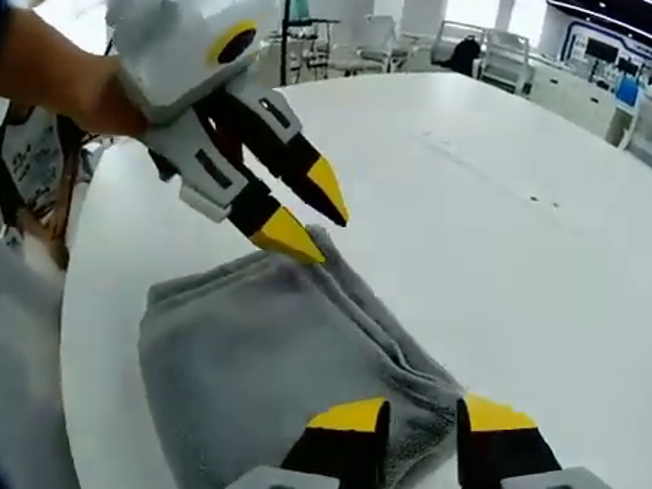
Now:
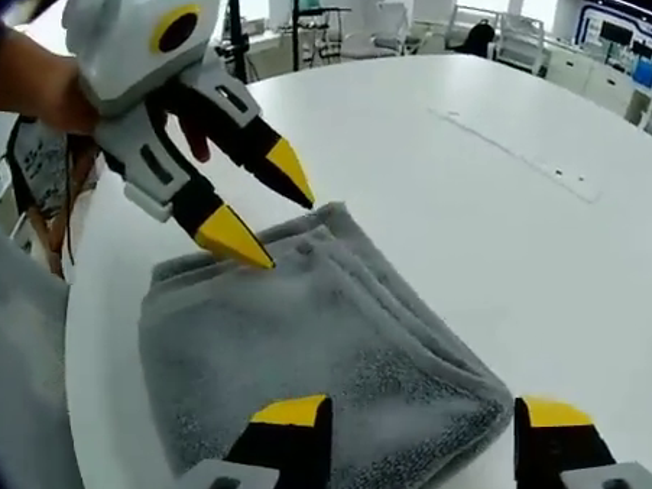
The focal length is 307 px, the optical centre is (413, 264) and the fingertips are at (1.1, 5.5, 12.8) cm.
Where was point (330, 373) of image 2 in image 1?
[317, 388]
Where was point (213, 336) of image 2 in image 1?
[213, 348]
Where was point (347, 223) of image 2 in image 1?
[329, 249]
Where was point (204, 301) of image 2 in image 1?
[203, 316]
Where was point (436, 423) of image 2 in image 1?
[401, 431]
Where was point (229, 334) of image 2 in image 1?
[228, 347]
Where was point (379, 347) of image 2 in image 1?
[353, 362]
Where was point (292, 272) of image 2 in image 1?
[285, 294]
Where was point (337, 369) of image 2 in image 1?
[324, 384]
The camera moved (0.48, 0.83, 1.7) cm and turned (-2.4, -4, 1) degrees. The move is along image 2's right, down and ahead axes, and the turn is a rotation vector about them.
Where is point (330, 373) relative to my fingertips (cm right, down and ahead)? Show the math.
Same point in image 1: (317, 388)
Lens distortion: too large to triangulate
Depth: about 14.0 cm
Right of the camera: about -4.1 cm
Down from the camera: about 5.4 cm
Offset = (right, down, depth) - fingertips = (-4.1, 5.4, 14.0) - (1.1, 5.5, 12.8) = (-5.2, -0.1, 1.2) cm
Between the fingers? no
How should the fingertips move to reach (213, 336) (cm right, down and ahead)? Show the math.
Same point in image 1: (213, 348)
Lens distortion: too large to triangulate
Depth: about 14.3 cm
Right of the camera: about -11.3 cm
Down from the camera: about 4.1 cm
Offset = (right, down, depth) - fingertips = (-11.3, 4.1, 14.3) - (1.1, 5.5, 12.8) = (-12.4, -1.4, 1.5) cm
Between the fingers? no
